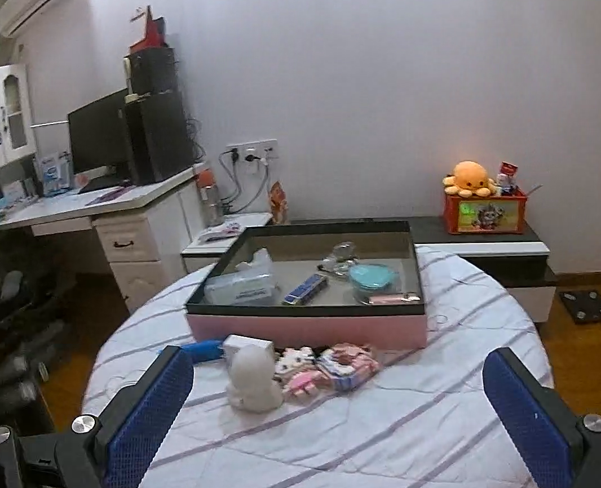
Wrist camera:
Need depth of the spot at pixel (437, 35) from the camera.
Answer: It's roughly 1159 millimetres from the lens.
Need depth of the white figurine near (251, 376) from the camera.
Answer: It's roughly 289 millimetres from the lens.
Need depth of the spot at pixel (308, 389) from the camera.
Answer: It's roughly 312 millimetres from the lens.
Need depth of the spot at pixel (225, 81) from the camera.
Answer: It's roughly 1451 millimetres from the lens.
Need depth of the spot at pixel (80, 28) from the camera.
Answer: It's roughly 1473 millimetres from the lens.
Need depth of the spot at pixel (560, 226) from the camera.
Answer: It's roughly 1333 millimetres from the lens.
